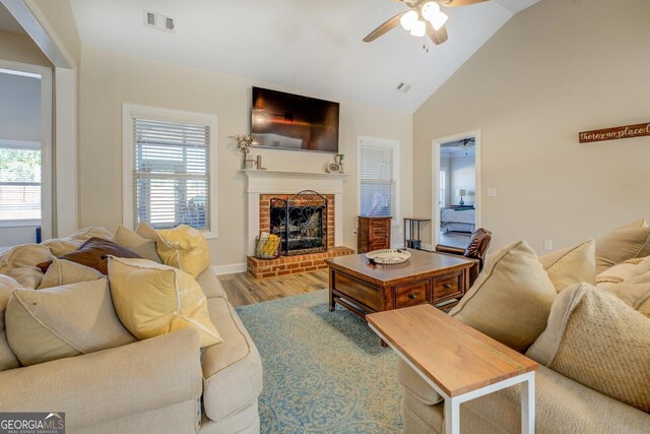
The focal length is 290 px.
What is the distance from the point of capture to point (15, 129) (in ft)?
15.0

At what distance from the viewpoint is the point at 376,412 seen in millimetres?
1479

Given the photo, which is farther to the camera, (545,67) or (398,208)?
(398,208)

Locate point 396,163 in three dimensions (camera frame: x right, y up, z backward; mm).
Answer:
(1420, 1068, -5711)

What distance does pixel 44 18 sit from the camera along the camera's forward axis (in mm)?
2135

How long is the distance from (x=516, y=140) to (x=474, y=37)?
1.71 meters

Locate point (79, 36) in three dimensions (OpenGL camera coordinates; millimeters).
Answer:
(-2710, 1998, -3182)

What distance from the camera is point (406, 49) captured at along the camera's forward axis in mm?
4281

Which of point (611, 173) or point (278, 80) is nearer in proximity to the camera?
point (611, 173)

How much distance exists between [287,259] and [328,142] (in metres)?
2.08

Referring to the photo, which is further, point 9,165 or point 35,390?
point 9,165

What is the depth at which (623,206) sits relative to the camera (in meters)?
3.32

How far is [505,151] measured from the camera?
4375mm

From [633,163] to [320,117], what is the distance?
3978mm

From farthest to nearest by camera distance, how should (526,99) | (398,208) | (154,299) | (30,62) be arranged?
1. (398,208)
2. (526,99)
3. (30,62)
4. (154,299)

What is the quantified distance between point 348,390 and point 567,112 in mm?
4347

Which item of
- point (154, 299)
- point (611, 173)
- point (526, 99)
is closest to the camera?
point (154, 299)

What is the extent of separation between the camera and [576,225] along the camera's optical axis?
3693 mm

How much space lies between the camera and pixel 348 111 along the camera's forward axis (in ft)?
16.8

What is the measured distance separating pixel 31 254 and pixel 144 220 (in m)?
2.48

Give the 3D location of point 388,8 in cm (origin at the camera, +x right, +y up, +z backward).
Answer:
(79, 258, -357)

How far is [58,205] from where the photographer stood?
2.86 metres

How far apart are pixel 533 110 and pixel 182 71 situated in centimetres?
483
